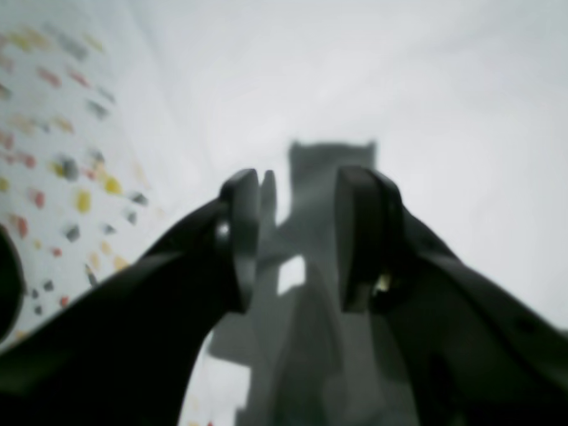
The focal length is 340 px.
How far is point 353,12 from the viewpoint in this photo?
0.452 feet

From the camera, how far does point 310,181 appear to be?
0.155 meters

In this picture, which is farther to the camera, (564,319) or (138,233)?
(138,233)

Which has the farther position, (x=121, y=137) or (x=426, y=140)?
(x=121, y=137)

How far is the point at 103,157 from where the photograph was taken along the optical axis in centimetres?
20.4

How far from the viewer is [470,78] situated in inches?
4.79

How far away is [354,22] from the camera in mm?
138

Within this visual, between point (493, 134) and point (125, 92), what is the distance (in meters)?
0.185

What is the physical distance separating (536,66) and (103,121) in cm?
21.2

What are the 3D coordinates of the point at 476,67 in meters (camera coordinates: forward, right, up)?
(0.120, 0.071, 0.054)

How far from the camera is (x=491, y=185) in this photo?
12.4cm

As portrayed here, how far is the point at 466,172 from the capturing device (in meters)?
0.127

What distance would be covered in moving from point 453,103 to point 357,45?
0.046 metres

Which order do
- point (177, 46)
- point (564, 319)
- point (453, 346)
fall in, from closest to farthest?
1. point (453, 346)
2. point (564, 319)
3. point (177, 46)

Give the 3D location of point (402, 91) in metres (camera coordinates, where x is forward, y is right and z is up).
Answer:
(0.134, 0.048, 0.049)

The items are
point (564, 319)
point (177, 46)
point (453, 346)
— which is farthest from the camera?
point (177, 46)

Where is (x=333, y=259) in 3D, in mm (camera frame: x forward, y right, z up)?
(155, 23, -21)

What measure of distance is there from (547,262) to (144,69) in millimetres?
210

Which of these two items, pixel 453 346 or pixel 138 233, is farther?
pixel 138 233

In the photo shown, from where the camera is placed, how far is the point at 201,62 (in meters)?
0.173

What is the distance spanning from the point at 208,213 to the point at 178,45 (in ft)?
0.413

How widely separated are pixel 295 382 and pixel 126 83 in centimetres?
18.3

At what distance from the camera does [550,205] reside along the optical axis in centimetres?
11.6
